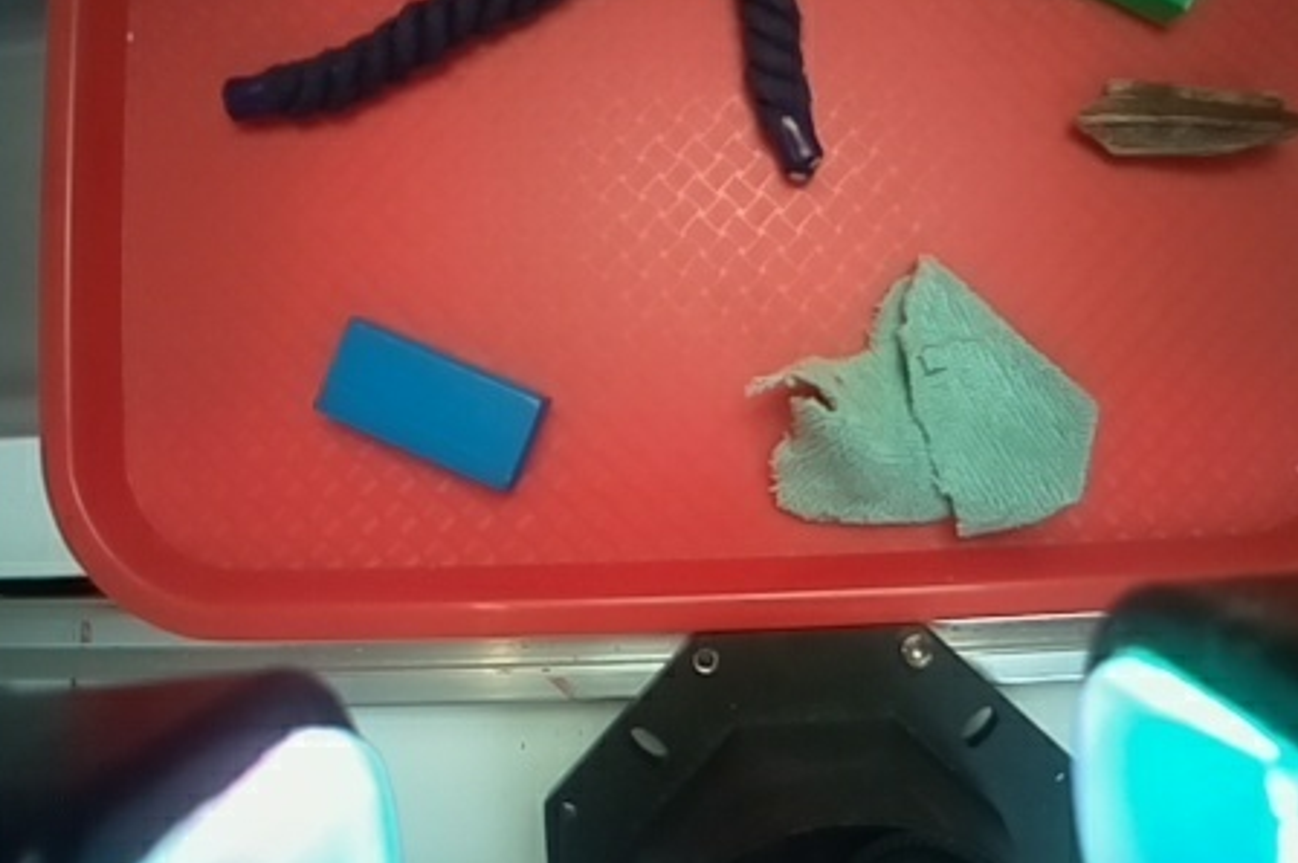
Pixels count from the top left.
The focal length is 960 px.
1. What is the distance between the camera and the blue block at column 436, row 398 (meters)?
The blue block at column 436, row 398 sits about 0.271 m away.
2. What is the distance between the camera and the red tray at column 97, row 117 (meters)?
The red tray at column 97, row 117 sits about 0.277 m away.
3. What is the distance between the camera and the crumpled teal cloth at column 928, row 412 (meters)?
The crumpled teal cloth at column 928, row 412 sits about 0.276 m away.
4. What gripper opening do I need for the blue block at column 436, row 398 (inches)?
Maybe 1.2 in.
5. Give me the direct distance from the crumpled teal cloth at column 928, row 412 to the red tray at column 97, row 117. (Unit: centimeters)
26.4 cm
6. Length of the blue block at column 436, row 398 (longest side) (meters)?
Roughly 0.062 m at its longest.
